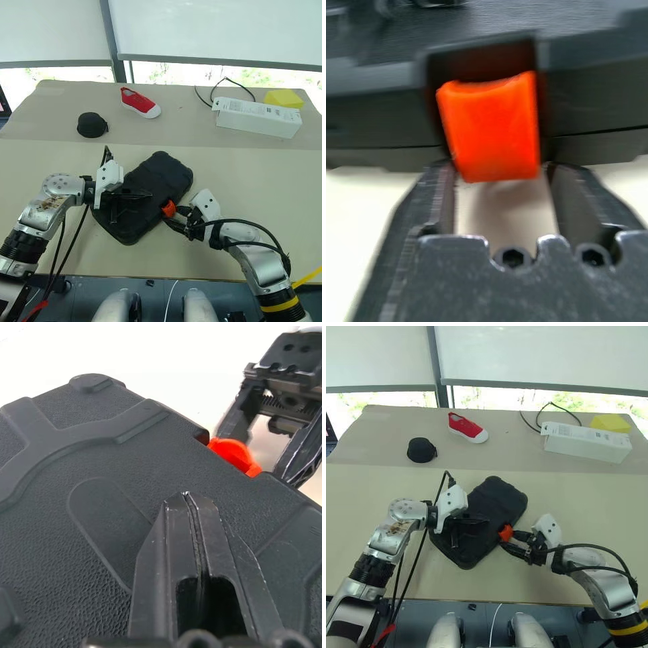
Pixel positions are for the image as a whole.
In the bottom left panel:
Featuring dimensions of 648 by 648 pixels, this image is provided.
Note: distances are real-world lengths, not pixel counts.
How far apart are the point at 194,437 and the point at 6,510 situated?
87mm

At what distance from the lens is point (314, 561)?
0.294 feet

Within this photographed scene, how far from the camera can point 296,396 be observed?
0.149 meters

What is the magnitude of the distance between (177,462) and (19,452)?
7.1 centimetres

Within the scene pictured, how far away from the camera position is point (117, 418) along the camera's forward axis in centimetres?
13.4

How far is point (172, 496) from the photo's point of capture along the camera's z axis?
0.102 m

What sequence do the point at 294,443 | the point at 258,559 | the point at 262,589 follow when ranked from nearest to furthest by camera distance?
1. the point at 262,589
2. the point at 258,559
3. the point at 294,443

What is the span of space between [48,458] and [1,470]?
0.063 feet

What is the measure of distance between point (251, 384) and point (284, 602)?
12.7 centimetres

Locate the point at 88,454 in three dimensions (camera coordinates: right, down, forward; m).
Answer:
(-0.033, -0.015, 0.122)

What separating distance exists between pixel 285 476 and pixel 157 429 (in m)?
0.069

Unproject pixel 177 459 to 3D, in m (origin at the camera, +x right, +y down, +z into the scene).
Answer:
(0.007, -0.012, 0.119)

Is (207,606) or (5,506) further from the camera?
(5,506)

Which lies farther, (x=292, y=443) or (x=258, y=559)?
(x=292, y=443)

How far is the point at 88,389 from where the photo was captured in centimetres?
15.0

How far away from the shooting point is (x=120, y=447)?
125 millimetres

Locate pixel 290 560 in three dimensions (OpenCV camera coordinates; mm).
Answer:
(44, 25, 90)

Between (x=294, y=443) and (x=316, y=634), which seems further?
(x=294, y=443)

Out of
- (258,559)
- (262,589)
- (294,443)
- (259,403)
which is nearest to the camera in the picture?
(262,589)

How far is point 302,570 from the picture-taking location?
0.288 ft

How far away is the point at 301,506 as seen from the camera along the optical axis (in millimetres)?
103

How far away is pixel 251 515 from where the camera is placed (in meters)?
0.098

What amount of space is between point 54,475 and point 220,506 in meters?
0.070
